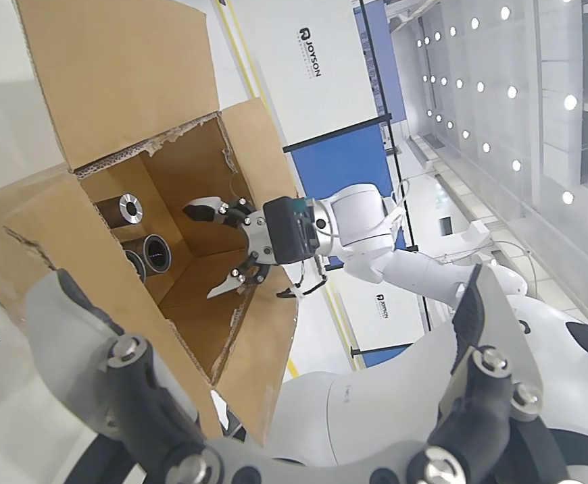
1. which one is more distant the spot at pixel column 546, row 229 or the silver cylinder at column 130, row 210
the spot at pixel column 546, row 229
2. What is the distance between the camera and the spot at pixel column 564, row 198? Measure in meters.
About 4.89 meters from the camera.
3. Figure out whether the spot at pixel column 73, row 461 or the spot at pixel column 368, row 310 is nearer the camera.
The spot at pixel column 73, row 461 is closer to the camera.
